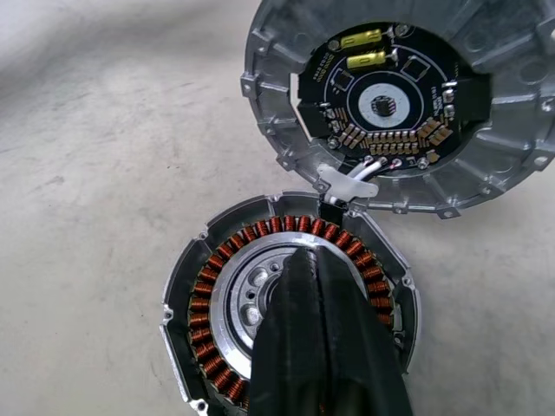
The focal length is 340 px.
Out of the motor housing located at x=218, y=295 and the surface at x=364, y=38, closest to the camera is the surface at x=364, y=38.
